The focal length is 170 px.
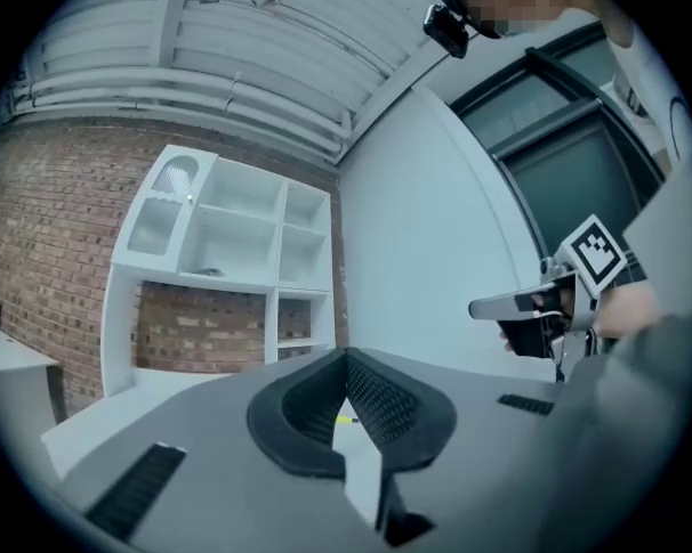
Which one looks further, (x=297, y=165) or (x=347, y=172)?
(x=347, y=172)

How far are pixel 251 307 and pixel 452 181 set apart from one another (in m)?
1.286

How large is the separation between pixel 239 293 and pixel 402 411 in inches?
41.05

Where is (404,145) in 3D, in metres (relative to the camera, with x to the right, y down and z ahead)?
(0.413, -0.921, 0.987)

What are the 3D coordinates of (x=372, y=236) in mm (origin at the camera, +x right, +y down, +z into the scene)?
(189, -282, 1182)

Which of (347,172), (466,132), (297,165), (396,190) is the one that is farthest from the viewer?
(347,172)

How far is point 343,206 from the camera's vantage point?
1.537m

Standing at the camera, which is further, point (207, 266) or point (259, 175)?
point (259, 175)

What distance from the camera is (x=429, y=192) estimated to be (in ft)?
2.726

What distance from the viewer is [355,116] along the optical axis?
128.4 cm

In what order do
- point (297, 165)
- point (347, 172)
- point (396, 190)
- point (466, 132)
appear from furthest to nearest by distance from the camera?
point (347, 172) > point (297, 165) > point (396, 190) > point (466, 132)

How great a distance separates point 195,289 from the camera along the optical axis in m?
0.752

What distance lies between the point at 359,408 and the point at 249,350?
3.249ft

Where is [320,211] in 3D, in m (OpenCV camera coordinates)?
(-0.174, -0.439, 1.106)

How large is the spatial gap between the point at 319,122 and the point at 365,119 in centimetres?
45.7

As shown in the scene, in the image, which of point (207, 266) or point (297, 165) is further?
point (297, 165)

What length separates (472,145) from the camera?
0.597 m

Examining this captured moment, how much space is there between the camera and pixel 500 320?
154mm

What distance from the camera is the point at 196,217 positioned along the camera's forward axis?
623mm

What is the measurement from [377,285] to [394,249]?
0.260 meters

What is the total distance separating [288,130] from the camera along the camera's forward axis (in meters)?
1.063

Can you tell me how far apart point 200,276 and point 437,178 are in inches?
48.01

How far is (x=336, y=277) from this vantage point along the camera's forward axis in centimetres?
133.8
